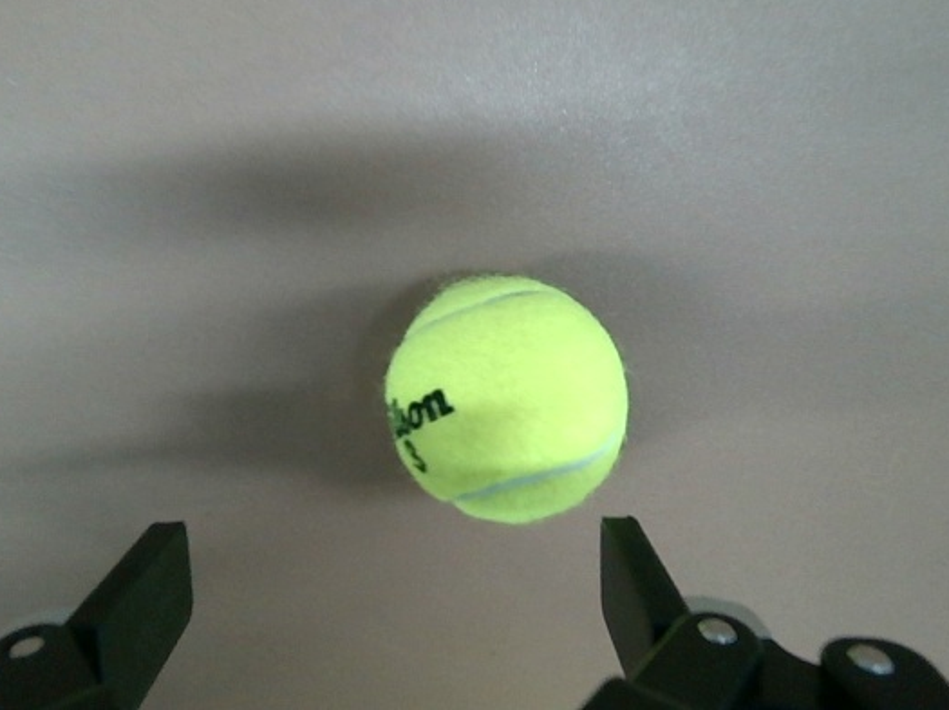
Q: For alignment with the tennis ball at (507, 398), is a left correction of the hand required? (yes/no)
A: No
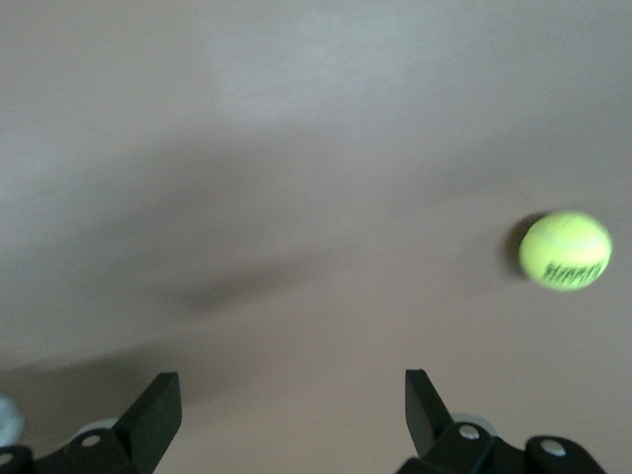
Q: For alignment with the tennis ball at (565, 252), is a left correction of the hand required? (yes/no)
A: No
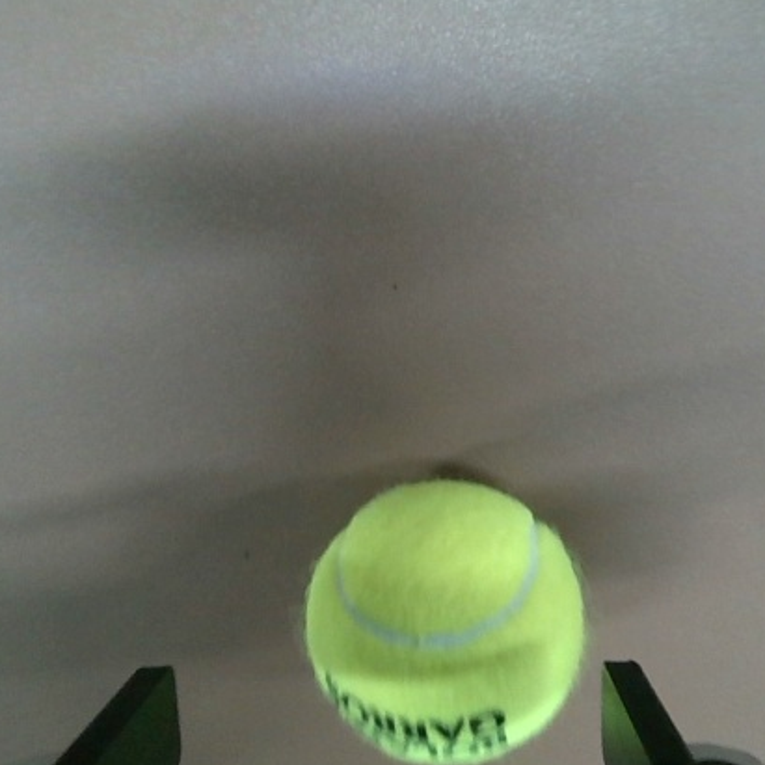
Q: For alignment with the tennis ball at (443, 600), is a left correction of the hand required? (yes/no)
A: No
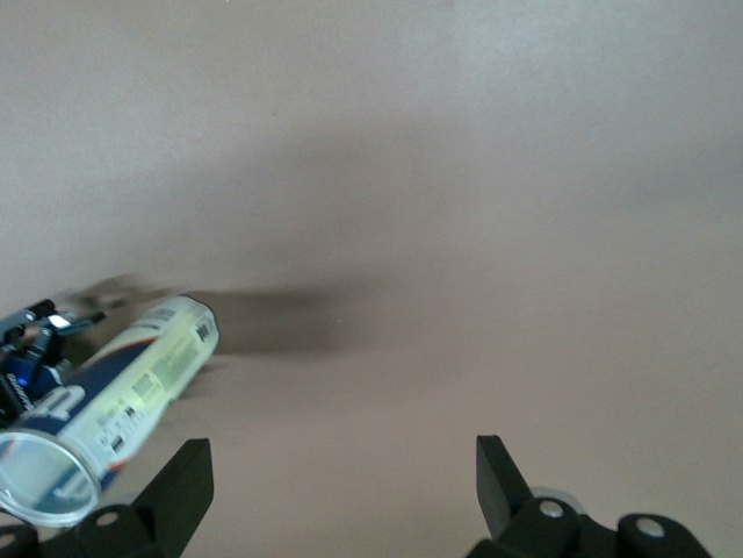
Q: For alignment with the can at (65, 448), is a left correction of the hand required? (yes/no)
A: Yes
